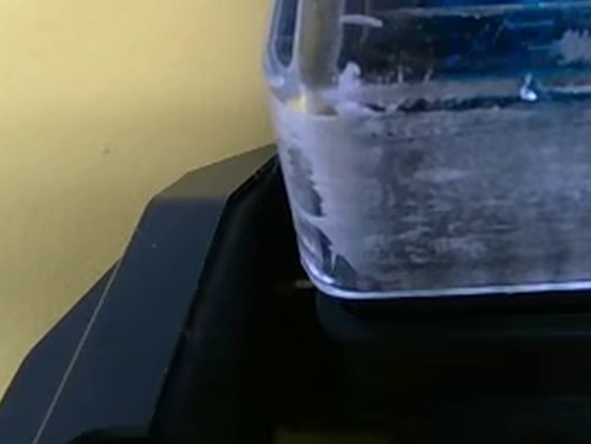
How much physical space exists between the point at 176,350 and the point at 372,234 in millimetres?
16

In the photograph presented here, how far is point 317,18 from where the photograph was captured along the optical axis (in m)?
0.06

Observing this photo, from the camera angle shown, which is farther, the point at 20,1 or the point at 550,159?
the point at 20,1

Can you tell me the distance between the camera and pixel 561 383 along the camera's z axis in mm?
75

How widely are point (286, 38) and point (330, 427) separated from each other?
4.0 cm

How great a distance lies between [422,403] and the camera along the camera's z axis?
7.8 cm

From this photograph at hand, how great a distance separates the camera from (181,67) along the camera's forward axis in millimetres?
114

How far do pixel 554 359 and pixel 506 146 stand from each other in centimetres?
2.3

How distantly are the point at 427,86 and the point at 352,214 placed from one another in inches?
0.45

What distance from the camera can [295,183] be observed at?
0.06 meters

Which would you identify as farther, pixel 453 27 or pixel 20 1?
pixel 20 1

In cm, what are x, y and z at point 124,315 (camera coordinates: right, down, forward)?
(-1.2, 0.7, 6.6)

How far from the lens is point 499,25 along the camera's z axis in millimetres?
58

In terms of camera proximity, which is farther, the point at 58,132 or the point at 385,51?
the point at 58,132

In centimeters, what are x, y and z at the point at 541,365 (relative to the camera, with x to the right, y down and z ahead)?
(2.1, 1.2, 7.3)

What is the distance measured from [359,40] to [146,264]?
0.080 ft

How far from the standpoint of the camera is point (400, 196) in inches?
2.43

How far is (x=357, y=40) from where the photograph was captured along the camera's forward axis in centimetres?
5.9

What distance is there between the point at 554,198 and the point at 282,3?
24 millimetres

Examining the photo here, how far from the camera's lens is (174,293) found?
0.07m

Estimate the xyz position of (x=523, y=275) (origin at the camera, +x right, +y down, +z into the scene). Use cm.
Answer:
(1.8, 0.4, 6.7)
